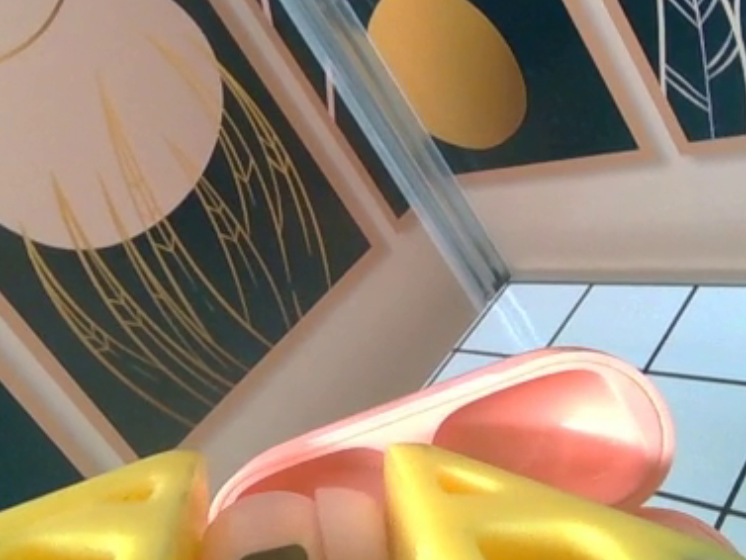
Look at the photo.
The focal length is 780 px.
Measuring how far the case lid is from the pink earbud located at <285, 557>, with the tape's end hooked on the case lid, which way does the tape run across the photo: right or left?
Answer:
left
Would it be wrong to deny that the pink earbud located at <285, 557> is to the right of the case lid, from the camera's perspective?
Answer:
no
